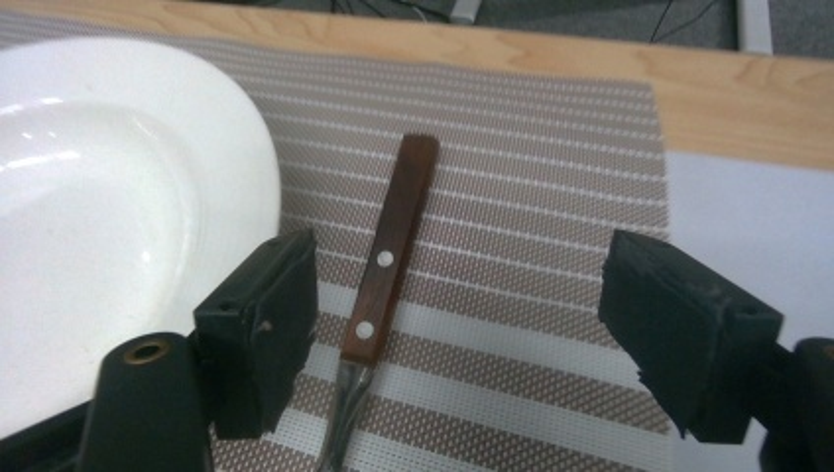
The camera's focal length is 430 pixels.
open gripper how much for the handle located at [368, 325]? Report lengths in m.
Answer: Just about 0.013 metres.
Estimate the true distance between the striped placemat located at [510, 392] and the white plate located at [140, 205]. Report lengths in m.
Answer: Estimated: 0.161 metres.
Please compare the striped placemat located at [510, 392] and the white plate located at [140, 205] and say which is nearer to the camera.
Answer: The striped placemat is closer to the camera.
